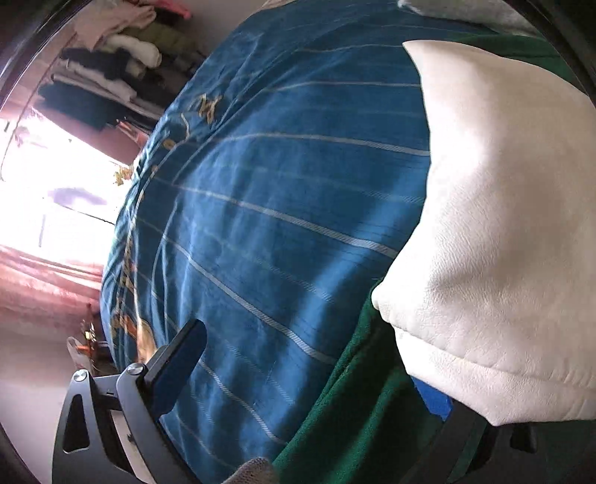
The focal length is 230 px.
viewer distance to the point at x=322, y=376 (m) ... 0.12
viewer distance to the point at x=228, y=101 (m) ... 0.24
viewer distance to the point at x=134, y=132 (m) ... 0.96
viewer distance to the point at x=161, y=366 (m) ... 0.07
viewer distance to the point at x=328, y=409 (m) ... 0.10
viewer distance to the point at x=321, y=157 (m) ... 0.15
